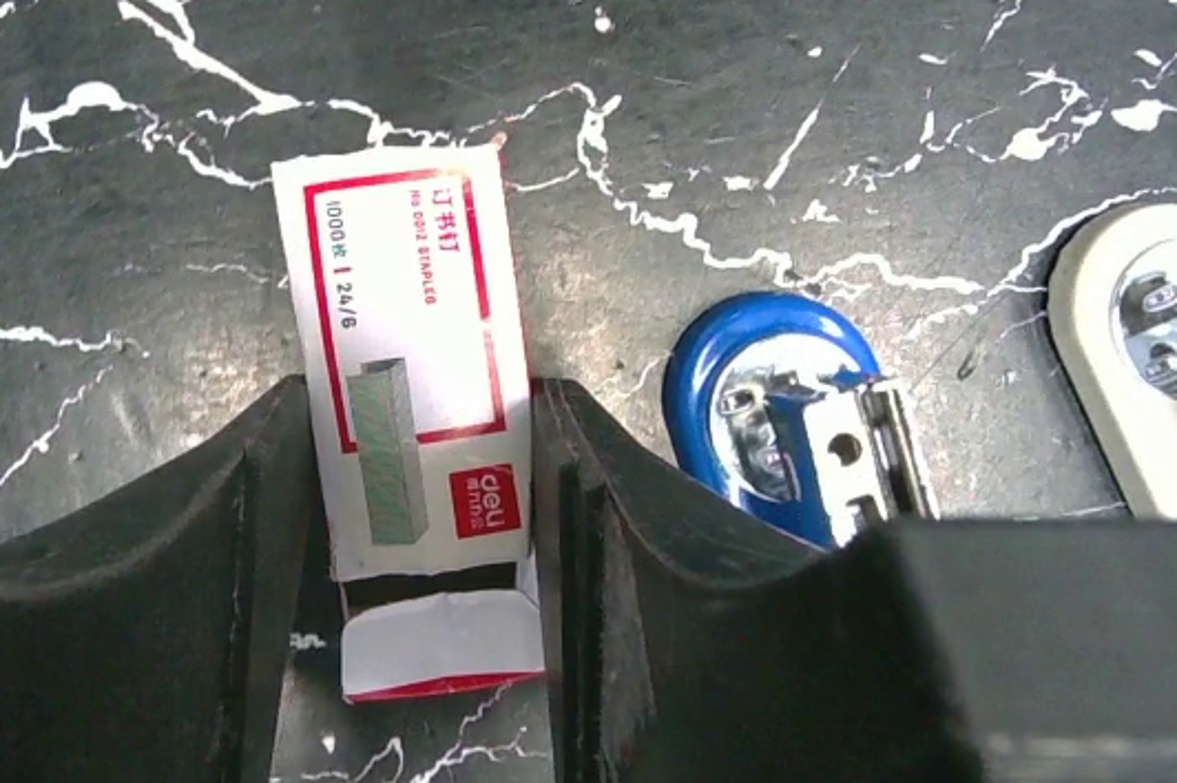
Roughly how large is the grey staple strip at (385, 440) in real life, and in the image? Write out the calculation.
Real size ≈ 3.0 cm
Edges: (374, 364), (401, 543)
Size in the image = sqrt((401 - 374)^2 + (543 - 364)^2) = 181 px
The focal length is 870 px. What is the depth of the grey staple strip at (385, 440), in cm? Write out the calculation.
Distance from the camera = focal length * real size / size in the image = 870 * 3.0 / 181 = 14.4 cm
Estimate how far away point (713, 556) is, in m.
0.07
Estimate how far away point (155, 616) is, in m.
0.06
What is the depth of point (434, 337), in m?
0.14
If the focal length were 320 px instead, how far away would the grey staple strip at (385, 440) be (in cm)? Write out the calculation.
Distance from the camera = focal length * real size / size in the image = 320 * 3.0 / 181 = 5.3 cm
